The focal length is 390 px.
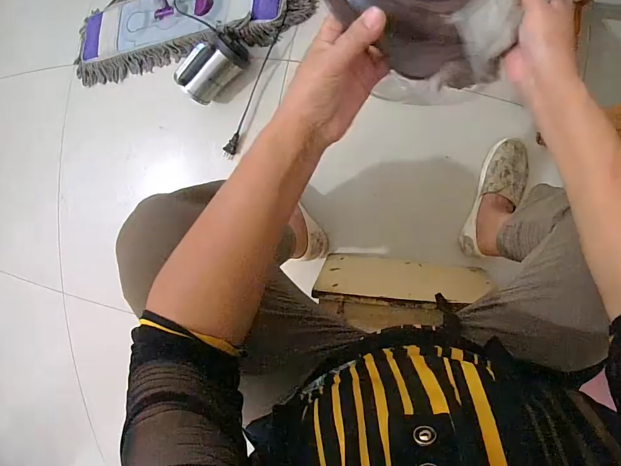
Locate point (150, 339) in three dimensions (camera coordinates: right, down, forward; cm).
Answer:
(-13.3, 8.0, 28.5)

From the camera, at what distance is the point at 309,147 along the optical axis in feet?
0.98

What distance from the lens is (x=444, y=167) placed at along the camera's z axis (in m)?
0.70

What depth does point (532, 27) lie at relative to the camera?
0.24 metres

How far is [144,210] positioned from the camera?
1.229 feet

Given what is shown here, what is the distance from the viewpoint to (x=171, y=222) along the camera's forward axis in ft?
1.24

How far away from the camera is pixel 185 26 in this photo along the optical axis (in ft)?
2.29

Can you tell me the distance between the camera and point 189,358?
28.0cm

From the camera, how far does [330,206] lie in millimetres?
776

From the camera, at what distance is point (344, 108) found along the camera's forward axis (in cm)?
30.6
